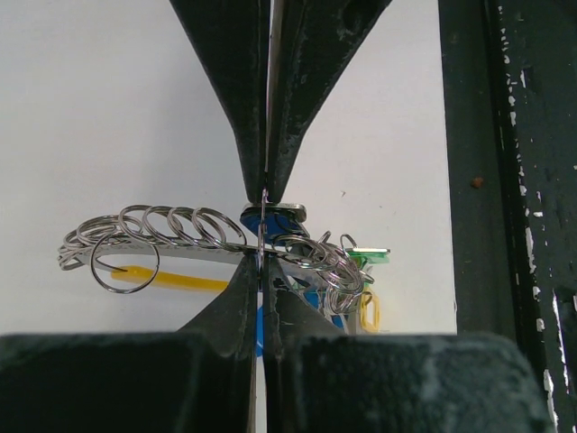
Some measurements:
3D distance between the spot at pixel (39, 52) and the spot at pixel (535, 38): 487 mm
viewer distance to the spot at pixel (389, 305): 242 mm
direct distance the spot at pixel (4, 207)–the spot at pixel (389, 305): 356 mm
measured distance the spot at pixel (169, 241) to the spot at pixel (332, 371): 110 mm
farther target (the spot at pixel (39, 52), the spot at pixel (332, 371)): the spot at pixel (39, 52)
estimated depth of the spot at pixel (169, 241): 133 mm
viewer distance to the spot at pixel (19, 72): 424 mm
